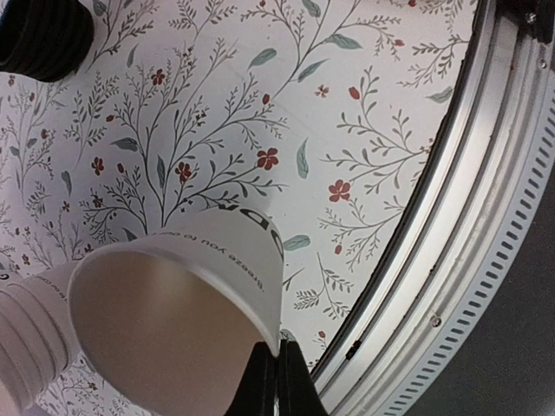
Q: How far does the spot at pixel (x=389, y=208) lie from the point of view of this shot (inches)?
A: 9.1
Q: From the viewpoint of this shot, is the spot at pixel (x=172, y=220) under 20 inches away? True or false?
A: True
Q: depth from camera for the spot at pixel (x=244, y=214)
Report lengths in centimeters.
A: 15.9
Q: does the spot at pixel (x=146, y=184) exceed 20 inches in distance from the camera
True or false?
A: False
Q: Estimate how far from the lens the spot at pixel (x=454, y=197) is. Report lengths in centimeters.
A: 22.3
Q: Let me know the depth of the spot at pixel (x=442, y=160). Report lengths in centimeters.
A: 21.8
